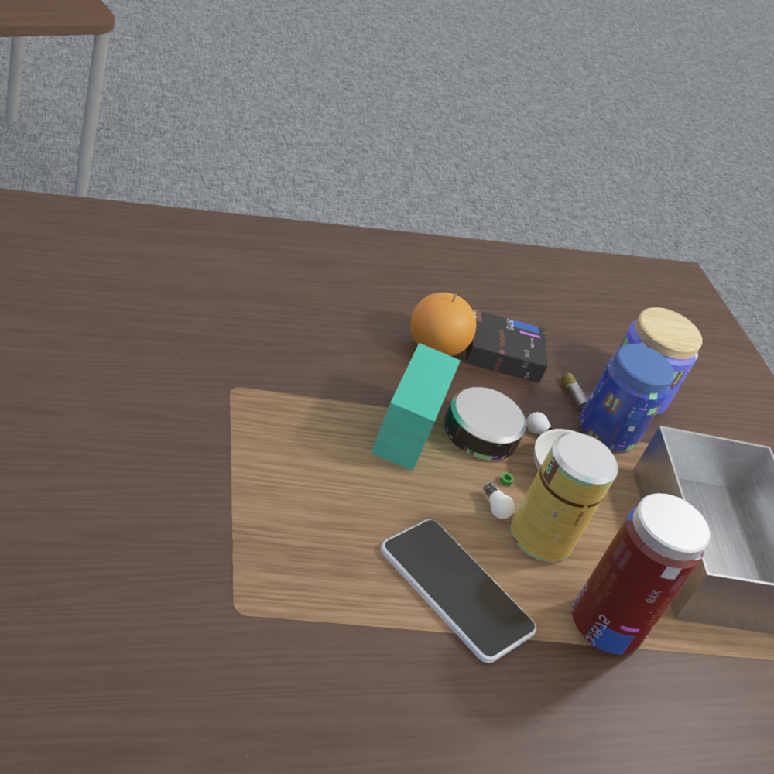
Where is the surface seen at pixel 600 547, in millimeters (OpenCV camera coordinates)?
(217, 164, 1185)

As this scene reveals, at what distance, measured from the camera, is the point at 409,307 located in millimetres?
1403

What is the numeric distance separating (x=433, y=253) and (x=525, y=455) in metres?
0.362

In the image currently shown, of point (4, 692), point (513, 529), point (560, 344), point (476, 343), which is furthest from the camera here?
point (560, 344)

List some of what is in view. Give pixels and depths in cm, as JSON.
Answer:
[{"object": "battery", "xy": [574, 390], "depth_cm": 135.2}, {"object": "can", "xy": [484, 423], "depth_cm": 122.3}]

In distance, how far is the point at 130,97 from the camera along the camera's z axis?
2.965 meters

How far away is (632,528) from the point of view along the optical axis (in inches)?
39.91

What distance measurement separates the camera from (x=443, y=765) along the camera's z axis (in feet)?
3.093

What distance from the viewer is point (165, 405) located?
1.158m

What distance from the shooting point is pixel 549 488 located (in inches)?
43.08

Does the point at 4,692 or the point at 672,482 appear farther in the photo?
the point at 672,482

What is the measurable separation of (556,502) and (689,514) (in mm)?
128

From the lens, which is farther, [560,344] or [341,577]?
[560,344]

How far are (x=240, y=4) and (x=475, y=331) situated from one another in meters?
2.532

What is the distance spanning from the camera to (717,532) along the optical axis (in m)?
1.250

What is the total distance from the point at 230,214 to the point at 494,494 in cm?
51.8

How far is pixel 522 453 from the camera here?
1.259 meters

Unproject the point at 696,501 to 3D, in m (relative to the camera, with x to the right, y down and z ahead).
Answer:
(0.341, 0.126, 1.280)
